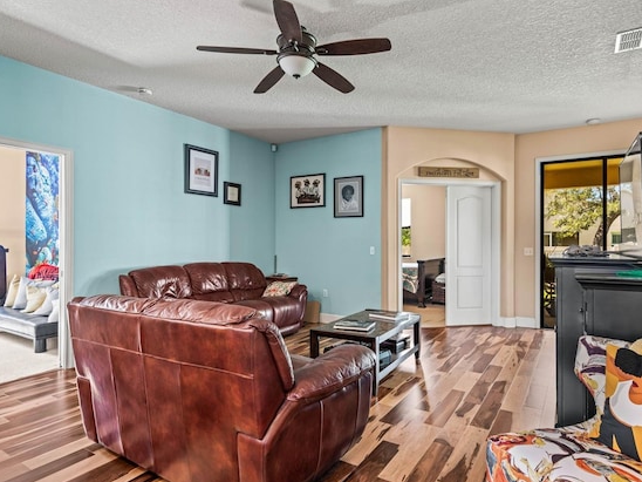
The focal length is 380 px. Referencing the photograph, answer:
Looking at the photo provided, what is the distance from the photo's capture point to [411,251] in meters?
8.56

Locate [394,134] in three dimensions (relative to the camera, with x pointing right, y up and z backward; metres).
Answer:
(1.03, 1.50, -5.34)

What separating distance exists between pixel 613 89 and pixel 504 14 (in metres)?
2.21

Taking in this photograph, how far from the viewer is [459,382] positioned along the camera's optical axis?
3349 mm

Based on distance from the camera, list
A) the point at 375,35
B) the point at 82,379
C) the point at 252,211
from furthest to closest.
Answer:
the point at 252,211
the point at 375,35
the point at 82,379

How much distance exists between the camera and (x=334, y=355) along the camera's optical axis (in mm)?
2001

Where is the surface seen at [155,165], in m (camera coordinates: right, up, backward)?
(-1.99, 0.90, -4.59)

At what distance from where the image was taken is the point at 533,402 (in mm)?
2944

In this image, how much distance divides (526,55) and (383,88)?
132 centimetres

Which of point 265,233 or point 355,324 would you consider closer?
point 355,324

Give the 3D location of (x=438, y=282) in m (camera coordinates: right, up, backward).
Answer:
(2.16, -0.75, -6.94)

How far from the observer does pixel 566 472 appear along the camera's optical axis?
1272 mm

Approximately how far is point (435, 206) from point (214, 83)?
5835 millimetres

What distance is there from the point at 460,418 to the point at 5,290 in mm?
6382

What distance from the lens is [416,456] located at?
7.25 feet

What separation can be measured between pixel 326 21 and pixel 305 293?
3.31 m

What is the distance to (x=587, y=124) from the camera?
16.9 feet

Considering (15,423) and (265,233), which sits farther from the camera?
(265,233)

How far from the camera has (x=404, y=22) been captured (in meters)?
2.75

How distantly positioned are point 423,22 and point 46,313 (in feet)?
15.8

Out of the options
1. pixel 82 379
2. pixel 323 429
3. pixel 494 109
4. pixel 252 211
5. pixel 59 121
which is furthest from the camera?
pixel 252 211

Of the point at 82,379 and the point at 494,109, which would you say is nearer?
the point at 82,379

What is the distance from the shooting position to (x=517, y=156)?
18.5 feet
